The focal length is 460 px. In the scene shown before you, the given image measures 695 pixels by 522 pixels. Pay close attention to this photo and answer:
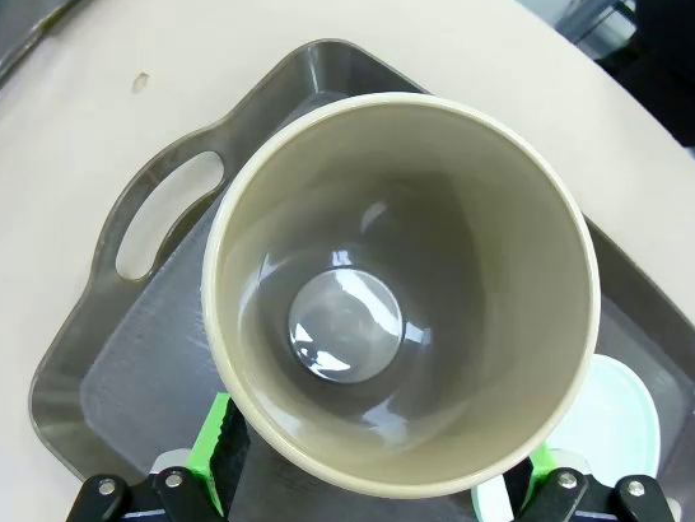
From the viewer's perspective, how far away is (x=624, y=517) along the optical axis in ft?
0.249

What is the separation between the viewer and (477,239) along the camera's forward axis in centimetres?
13.2

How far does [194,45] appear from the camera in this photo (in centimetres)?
27.8

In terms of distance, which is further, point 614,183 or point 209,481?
point 614,183

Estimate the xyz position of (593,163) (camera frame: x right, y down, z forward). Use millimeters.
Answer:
(174, -71, 291)

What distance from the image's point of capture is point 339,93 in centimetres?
27.9

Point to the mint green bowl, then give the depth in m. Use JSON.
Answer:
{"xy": [614, 427], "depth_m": 0.223}

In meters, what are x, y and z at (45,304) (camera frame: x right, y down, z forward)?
(-0.183, 0.024, 0.237)

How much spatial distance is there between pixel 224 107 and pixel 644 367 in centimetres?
32.7

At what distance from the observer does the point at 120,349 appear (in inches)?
9.32

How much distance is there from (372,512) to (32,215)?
0.274 m

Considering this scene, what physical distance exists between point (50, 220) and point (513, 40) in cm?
34.4

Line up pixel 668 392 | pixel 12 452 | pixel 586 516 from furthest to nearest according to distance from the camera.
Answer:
pixel 668 392 > pixel 12 452 > pixel 586 516

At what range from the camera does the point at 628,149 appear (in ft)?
0.977

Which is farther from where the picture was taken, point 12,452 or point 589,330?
point 12,452

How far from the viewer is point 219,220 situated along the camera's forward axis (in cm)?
9.0

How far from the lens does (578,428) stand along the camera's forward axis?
0.754 feet

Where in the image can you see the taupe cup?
(397, 292)

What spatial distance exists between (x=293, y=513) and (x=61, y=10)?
0.385 m
